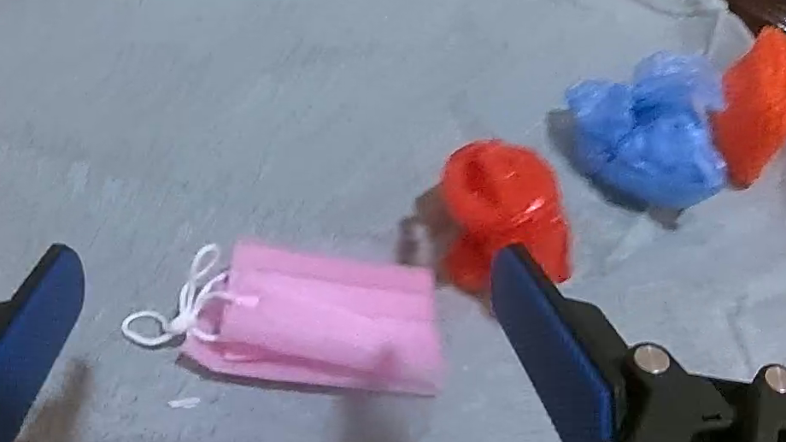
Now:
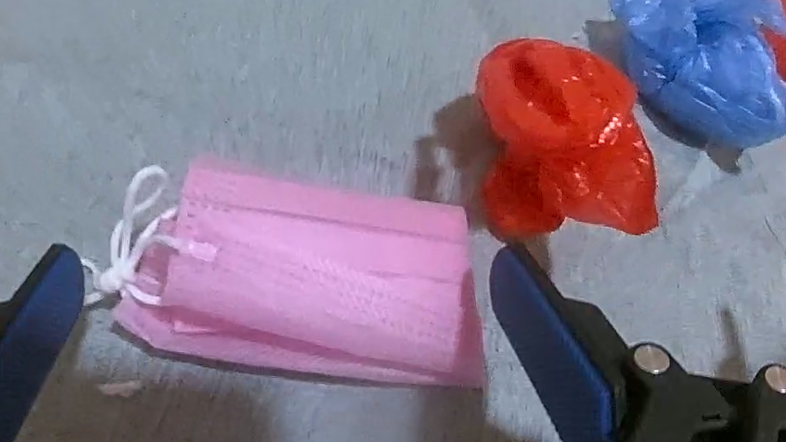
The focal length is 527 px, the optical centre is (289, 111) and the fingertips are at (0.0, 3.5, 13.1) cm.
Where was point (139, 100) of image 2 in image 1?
[182, 192]
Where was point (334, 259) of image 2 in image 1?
[341, 306]
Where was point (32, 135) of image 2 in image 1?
[94, 221]
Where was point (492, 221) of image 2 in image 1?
[455, 278]
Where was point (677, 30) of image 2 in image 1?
[616, 118]
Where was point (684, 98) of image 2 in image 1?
[623, 173]
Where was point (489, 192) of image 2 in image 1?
[452, 258]
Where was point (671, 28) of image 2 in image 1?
[611, 117]
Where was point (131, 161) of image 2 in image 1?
[179, 242]
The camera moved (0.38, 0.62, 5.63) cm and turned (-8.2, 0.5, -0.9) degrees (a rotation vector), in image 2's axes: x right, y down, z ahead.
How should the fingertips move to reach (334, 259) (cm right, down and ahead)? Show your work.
In image 1: (341, 306)
Lens distortion: too large to triangulate
Estimated depth ~ 11.4 cm
Right of the camera = (x - centre x) * depth / focal length = (334 - 289) * 11.4 / 527 = 1.0 cm
Down from the camera = (y - centre y) * depth / focal length = (259 - 111) * 11.4 / 527 = 3.2 cm
Offset = (right, down, depth) - fingertips = (1.0, 3.2, 11.4) - (0.0, 3.5, 13.1) = (1.0, -0.3, -1.7) cm
If I closed now, would that point be between the fingertips? yes
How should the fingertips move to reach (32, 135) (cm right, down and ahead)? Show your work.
In image 1: (94, 221)
Lens distortion: too large to triangulate
Estimated depth ~ 17.5 cm
Right of the camera ~ -9.3 cm
Down from the camera ~ 0.9 cm
Offset = (right, down, depth) - fingertips = (-9.3, 0.9, 17.5) - (0.0, 3.5, 13.1) = (-9.3, -2.6, 4.4) cm
If I closed now, would that point be between the fingertips? no
